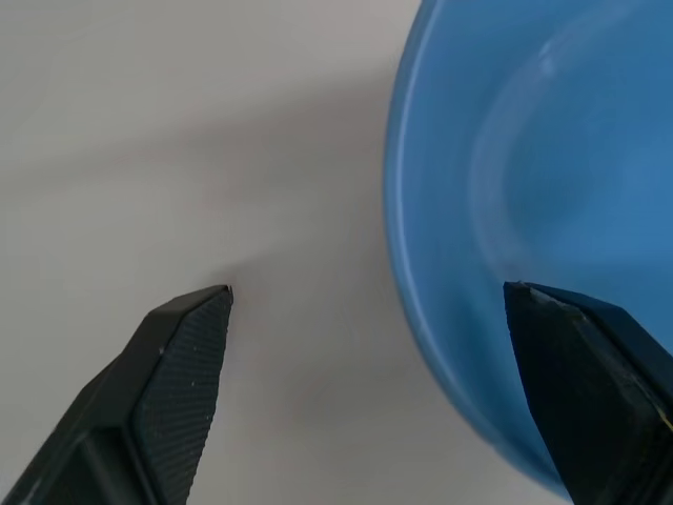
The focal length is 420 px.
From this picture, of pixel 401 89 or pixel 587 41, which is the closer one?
pixel 401 89

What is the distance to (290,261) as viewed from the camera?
107 mm

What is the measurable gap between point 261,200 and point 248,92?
30mm

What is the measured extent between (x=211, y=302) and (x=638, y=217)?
11.4 centimetres

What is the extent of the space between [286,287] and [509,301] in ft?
0.172

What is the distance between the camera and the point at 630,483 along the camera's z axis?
61mm

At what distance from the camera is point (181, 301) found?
8.5cm

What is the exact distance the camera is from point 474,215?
0.345 feet

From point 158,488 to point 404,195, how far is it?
6.5 centimetres

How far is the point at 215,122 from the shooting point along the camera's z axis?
4.30 inches

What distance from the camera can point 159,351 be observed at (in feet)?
0.223

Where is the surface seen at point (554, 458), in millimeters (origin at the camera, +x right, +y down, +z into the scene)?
(41, 38, 75)

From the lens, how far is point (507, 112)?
105mm

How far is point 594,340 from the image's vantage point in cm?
6.7

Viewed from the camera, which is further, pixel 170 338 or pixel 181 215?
pixel 181 215

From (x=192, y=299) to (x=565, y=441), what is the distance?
0.249 ft

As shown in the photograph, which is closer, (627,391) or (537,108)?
(627,391)

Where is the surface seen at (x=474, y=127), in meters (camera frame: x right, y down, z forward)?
(0.036, -0.031, 0.103)

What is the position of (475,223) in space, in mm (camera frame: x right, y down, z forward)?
(37, -7, 105)

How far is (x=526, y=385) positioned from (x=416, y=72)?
0.064 m

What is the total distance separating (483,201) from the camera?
0.106 metres
